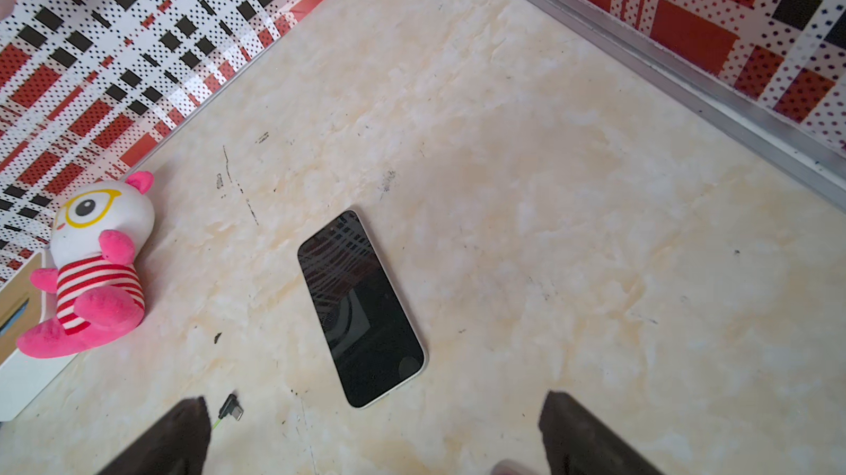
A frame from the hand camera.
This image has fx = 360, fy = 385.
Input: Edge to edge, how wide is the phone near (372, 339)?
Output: 7.1cm
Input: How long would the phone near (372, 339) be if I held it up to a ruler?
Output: 14.9cm
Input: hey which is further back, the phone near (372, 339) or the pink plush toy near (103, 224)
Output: the pink plush toy
